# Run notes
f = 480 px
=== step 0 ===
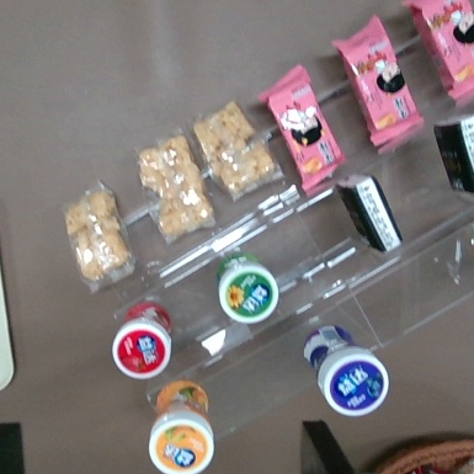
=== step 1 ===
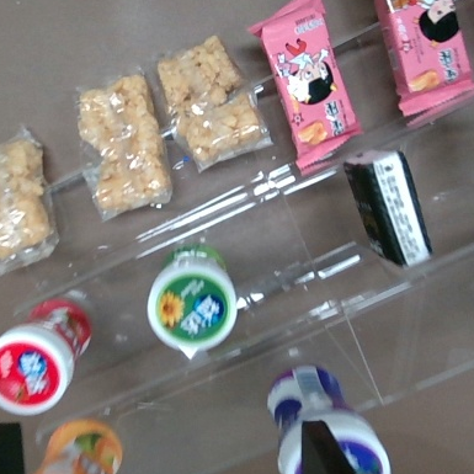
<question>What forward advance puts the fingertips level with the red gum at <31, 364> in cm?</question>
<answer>Approx. 13.7 cm.</answer>
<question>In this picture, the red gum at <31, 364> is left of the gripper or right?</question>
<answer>The answer is left.</answer>
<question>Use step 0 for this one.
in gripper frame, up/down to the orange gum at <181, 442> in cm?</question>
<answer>12.7 cm down relative to the gripper axis.</answer>
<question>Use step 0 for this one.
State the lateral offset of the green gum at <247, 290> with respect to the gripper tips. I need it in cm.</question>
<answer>Approximately 5.6 cm to the right.</answer>
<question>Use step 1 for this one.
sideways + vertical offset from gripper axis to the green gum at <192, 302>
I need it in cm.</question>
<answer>The move is 0.7 cm to the right and 1.2 cm up.</answer>
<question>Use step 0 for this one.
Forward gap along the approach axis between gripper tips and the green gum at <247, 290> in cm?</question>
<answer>That'd be 28.5 cm.</answer>
